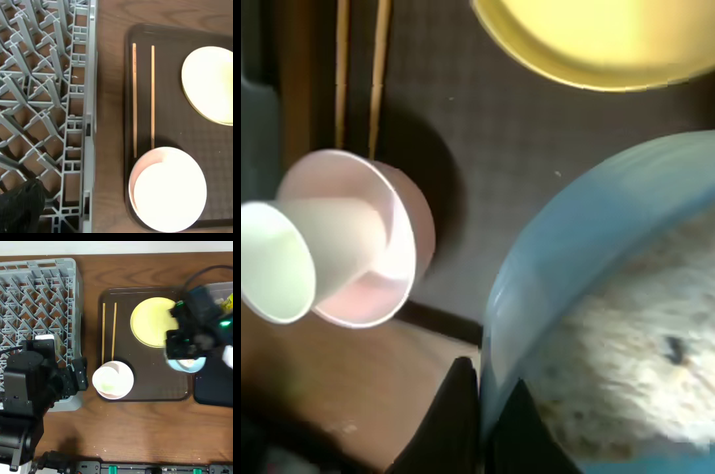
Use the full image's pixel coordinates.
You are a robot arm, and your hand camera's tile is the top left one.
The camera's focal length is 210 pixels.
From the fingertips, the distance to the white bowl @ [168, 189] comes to 27.0 cm.
